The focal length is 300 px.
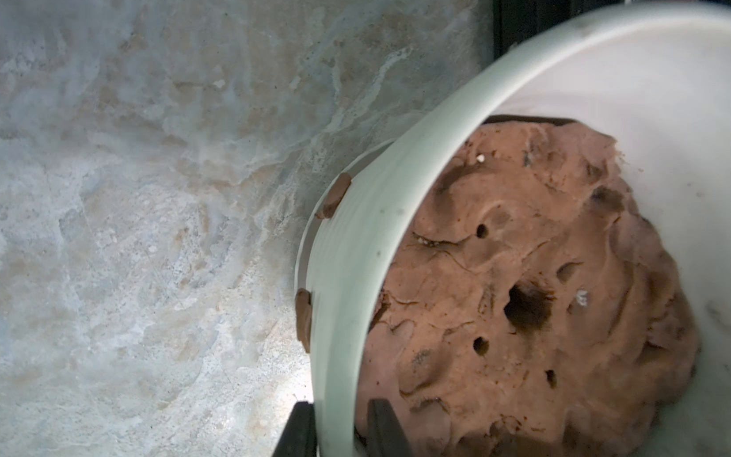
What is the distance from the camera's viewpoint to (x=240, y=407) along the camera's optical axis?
22.3 cm

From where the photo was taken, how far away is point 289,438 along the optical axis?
0.235 ft

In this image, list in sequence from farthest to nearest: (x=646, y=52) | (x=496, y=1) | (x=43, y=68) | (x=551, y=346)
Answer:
(x=496, y=1)
(x=43, y=68)
(x=551, y=346)
(x=646, y=52)

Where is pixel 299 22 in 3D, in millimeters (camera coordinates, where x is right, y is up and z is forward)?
(-50, 143, 225)

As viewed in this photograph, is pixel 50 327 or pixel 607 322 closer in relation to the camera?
pixel 607 322

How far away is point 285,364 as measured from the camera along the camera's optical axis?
231 mm

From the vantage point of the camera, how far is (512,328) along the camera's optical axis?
12.6 cm

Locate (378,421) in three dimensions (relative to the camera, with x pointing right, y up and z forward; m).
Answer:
(0.003, -0.049, 0.079)

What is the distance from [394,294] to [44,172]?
0.248 meters

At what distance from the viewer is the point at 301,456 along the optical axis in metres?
0.066

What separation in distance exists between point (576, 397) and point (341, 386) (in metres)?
0.123

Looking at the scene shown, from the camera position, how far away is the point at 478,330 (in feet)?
0.399

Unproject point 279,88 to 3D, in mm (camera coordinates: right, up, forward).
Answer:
(-65, 98, 223)

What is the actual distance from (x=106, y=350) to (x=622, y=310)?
1.020 feet

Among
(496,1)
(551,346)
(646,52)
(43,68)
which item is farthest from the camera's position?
(496,1)

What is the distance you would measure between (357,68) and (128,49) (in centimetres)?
16.1

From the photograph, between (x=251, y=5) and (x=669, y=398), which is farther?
(x=251, y=5)

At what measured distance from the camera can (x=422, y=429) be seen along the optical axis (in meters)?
0.119

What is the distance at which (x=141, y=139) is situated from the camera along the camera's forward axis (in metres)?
0.202

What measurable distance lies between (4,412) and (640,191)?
0.398m

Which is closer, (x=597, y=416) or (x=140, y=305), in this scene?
(x=597, y=416)

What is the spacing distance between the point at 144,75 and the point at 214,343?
188 mm

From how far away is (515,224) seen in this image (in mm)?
117
